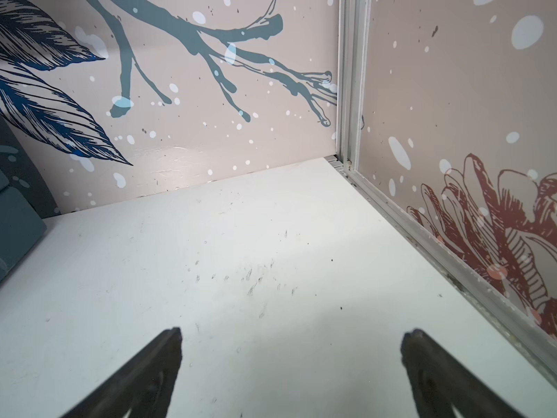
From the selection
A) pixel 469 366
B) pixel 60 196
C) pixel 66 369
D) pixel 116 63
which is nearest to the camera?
pixel 469 366

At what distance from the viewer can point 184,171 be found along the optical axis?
0.486 meters

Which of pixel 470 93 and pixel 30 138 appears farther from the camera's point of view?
pixel 30 138

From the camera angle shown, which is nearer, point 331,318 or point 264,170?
point 331,318

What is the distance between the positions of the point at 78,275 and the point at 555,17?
0.530 m

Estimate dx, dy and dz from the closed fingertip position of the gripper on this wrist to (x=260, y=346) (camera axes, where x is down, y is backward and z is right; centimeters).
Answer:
(6.3, -11.4, -2.1)

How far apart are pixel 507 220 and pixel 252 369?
293mm

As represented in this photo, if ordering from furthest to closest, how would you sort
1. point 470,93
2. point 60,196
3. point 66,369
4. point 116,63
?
point 60,196, point 116,63, point 470,93, point 66,369

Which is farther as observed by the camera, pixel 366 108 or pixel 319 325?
pixel 366 108

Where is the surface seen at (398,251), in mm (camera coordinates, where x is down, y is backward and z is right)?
(47, -272, 144)

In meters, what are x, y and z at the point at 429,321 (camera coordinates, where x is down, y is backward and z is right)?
(0.095, -0.206, 0.137)

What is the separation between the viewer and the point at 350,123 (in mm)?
484

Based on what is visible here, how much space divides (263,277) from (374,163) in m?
0.324

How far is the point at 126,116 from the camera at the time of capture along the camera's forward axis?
0.429m

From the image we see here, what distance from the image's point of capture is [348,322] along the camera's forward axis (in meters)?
0.216

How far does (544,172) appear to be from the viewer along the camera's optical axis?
0.655ft

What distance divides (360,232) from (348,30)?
0.335 metres

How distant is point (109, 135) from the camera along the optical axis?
17.12 inches

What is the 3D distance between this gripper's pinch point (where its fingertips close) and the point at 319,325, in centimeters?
13.5

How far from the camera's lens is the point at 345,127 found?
1.608 feet

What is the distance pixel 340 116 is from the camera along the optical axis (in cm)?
48.8

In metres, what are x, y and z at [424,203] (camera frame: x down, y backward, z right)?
(-0.008, -0.349, 0.225)

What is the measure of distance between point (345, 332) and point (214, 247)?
0.187 meters

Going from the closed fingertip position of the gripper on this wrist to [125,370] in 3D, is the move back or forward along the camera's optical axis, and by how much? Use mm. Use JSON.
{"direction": "back", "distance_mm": 21}

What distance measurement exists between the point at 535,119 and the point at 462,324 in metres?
0.183

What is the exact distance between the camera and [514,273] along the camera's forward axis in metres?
0.244

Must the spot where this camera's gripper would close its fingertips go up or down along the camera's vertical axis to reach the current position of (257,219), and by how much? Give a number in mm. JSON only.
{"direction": "up", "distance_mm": 36}
